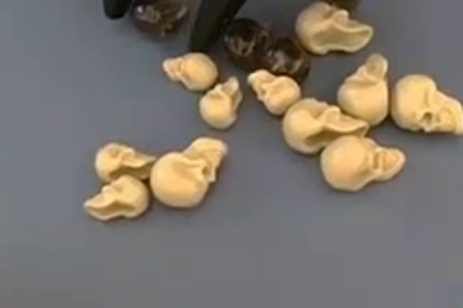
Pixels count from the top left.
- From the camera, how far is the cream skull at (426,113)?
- ~25.4 centimeters
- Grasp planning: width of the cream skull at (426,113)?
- ~2.9 centimeters
